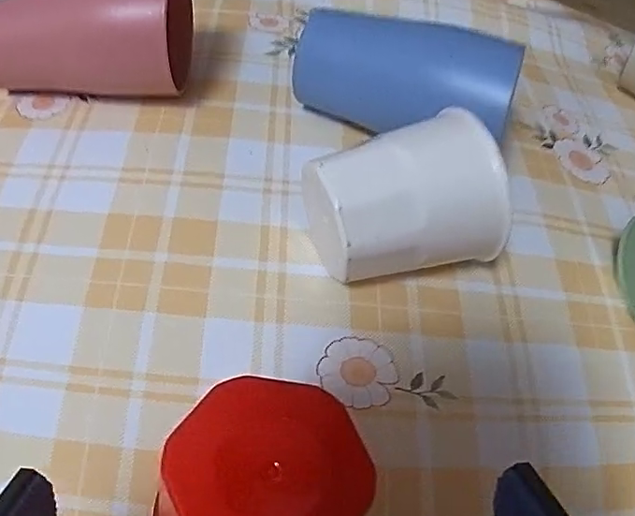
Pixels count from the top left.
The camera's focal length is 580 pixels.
Estimate how far from the lens the red cup at (265, 502) is. Give it in cm.
11.5
Estimate how far from the lens the spot at (559, 49) is. Give it in cm.
40.3
Estimate how far from the lens the spot at (441, 65) is. Give it in cm.
24.4
